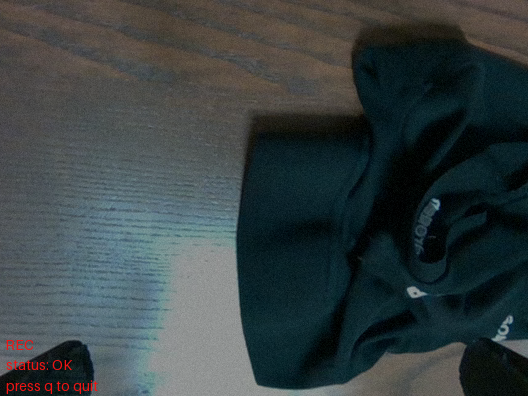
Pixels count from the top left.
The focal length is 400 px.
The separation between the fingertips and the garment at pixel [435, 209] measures 178 millimetres.
